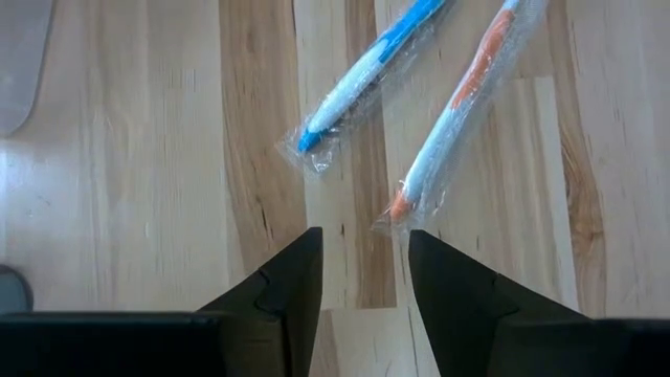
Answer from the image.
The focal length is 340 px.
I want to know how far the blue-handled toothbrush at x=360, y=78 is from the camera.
about 17.6 centimeters

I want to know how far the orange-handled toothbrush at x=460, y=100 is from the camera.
about 17.4 centimeters

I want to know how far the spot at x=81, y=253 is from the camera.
about 18.8 centimeters

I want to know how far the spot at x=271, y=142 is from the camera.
about 18.3 centimeters

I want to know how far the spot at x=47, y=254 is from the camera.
about 19.0 centimeters

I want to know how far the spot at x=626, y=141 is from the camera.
about 16.6 centimeters

